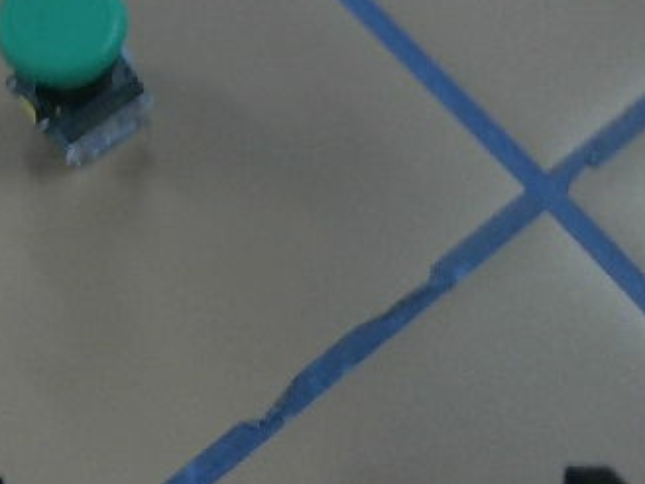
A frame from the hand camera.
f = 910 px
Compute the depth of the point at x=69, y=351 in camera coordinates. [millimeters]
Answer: 307 mm or so.
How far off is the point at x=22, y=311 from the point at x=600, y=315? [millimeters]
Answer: About 198 mm apart.
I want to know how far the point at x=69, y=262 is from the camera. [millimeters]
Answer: Looks like 314 mm.
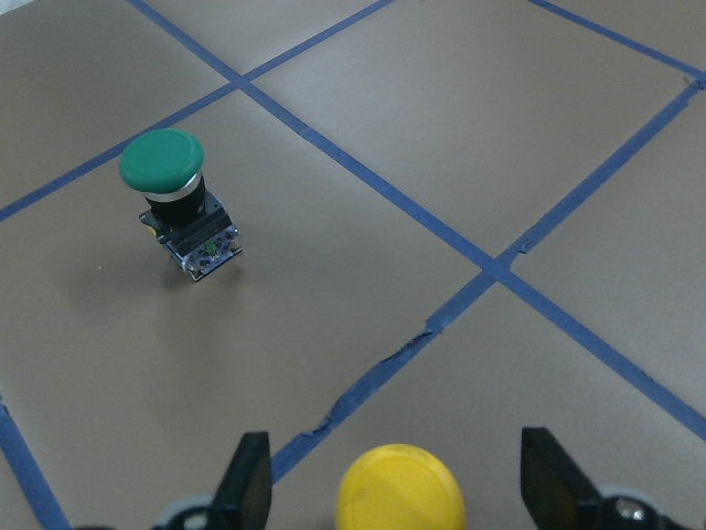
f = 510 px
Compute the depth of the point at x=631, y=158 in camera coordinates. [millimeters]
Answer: 326 mm or so.
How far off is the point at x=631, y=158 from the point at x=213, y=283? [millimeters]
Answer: About 270 mm apart.
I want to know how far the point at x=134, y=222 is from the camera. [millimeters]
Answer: Looks like 318 mm.
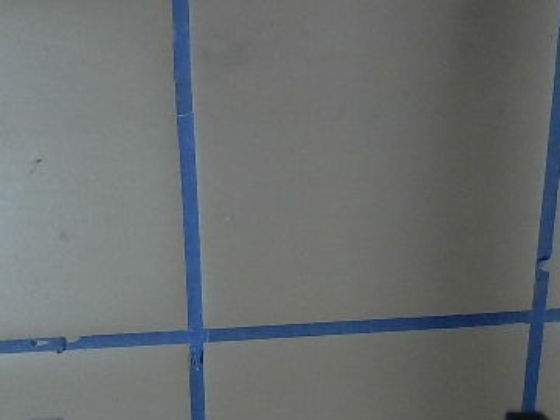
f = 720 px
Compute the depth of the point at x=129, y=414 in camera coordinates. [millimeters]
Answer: 511 mm or so.
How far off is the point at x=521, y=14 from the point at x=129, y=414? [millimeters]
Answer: About 373 mm apart.
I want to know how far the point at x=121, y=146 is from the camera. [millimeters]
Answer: Looks like 447 mm.
